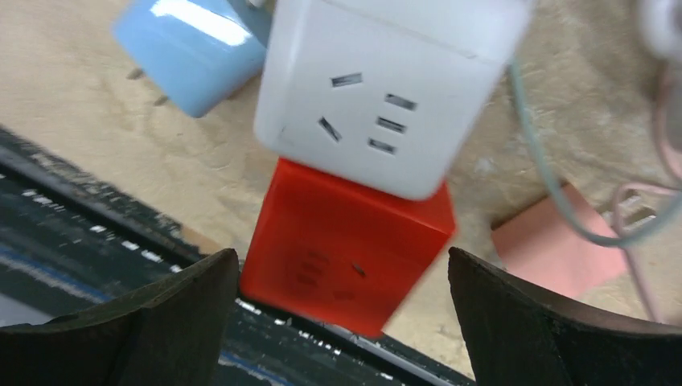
(1) If the wrist camera were aimed at the blue charger, which way should it pan to aim at the plug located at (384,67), right or left?
Solution: Right.
(2) Reading the image from its top edge downward, does the red cube socket come after the blue charger?
Solution: Yes.
(3) A person stands across from the camera looking straight at it. To that person, is the blue charger on the right or left side of the plug?
Solution: Right.
